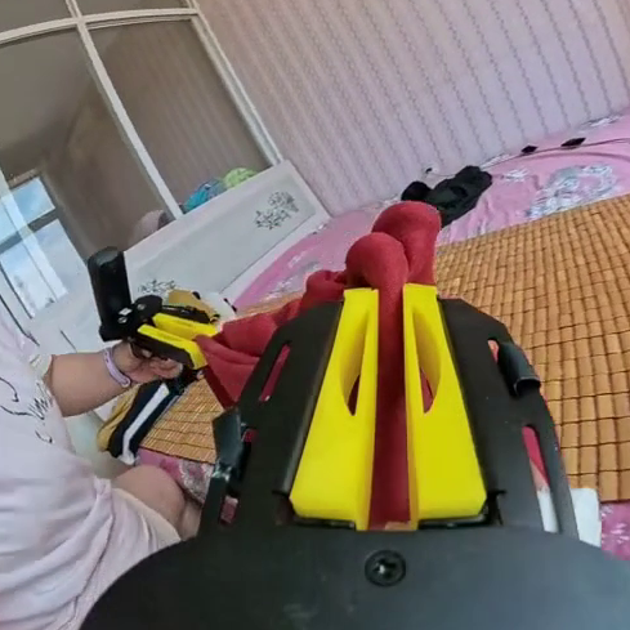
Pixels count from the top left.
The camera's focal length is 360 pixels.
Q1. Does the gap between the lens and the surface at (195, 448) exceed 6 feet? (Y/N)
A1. N.

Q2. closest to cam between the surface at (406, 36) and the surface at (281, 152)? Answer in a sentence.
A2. Between the surface at (406, 36) and the surface at (281, 152), the one that comes first in depth is the surface at (406, 36).

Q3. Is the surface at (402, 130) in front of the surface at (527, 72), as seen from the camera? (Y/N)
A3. N.

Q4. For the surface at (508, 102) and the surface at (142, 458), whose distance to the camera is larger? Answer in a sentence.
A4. Between the surface at (508, 102) and the surface at (142, 458), the greater distance from the camera belongs to the surface at (508, 102).

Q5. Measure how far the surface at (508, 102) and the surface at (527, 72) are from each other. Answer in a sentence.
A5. As the crow flies, the surface at (508, 102) to the surface at (527, 72) is 0.7 feet.

